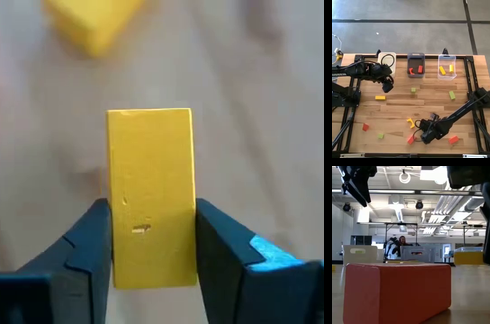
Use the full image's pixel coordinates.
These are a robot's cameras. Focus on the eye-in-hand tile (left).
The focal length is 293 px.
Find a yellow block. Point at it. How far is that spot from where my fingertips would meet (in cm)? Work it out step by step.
Where the fingertips would meet: at (150, 212), depth ~ 10.9 cm
Yellow block: at (150, 194), depth ~ 9.4 cm
Ahead = object depth - fingertip depth = 9.4 - 10.9 = -1.5 cm
Right of the fingertips ~ -0.1 cm
Down from the fingertips ~ -0.8 cm
Straight-line distance = sqrt(ahead**2 + right**2 + down**2) = sqrt((-1.5)**2 + (-0.1)**2 + (-0.8)**2) = 1.7 cm
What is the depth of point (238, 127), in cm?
14.1
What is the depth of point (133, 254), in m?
0.093
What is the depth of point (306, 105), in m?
0.142
